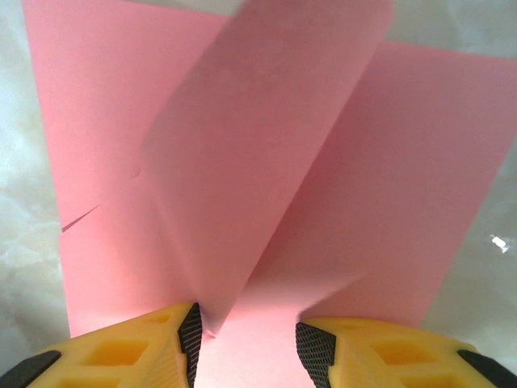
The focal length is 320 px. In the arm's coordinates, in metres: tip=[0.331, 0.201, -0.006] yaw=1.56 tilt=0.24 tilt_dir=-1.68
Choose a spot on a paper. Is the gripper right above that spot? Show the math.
Paper: pixel (266, 167)
Spot straight below the gripper: (260, 317)
Error right in the image ≈ 0.002 m
Error up in the image ≈ 0.049 m
Image right, in the arm's axes = (cos(yaw), sin(yaw)) = (cos(1.56), sin(1.56)) = (0.011, 1.000)
Image up, in the arm's axes = (-sin(yaw), cos(yaw)) = (-1.000, 0.011)
Move = error right × image right + error up × image up = 0.002 × (0.011, 1.000) + 0.049 × (-1.000, 0.011) = (-0.049, 0.003) m
Goal = tip + move = (0.331, 0.201) + (-0.049, 0.003) = (0.282, 0.204) m
Length of the move = √((-0.049)² + 0.003²) = 0.049 m
Lined up (within 0.02 m)? 0.049 ≥ 0.02, so no
